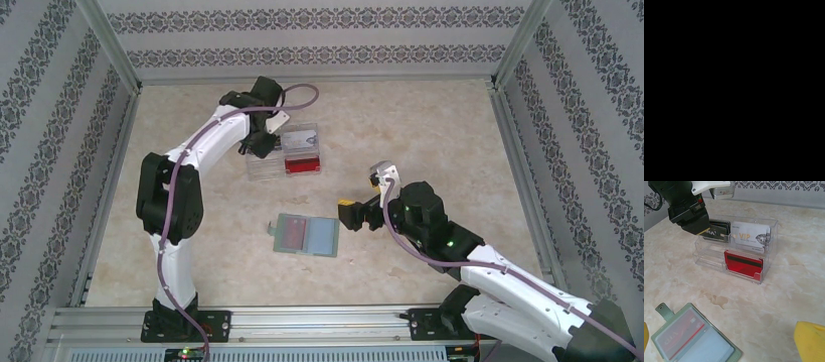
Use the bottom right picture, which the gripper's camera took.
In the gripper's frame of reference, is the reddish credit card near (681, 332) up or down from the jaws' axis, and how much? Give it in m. It's 0.159 m down.
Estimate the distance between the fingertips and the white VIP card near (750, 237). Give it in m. Distance is 0.265 m.
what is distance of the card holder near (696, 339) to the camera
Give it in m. Maybe 0.272 m.
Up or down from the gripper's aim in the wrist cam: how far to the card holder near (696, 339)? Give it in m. Jog 0.157 m down.
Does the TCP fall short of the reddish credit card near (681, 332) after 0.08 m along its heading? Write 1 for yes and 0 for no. 1
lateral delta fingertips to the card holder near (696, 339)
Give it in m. Close to 0.045 m to the left.
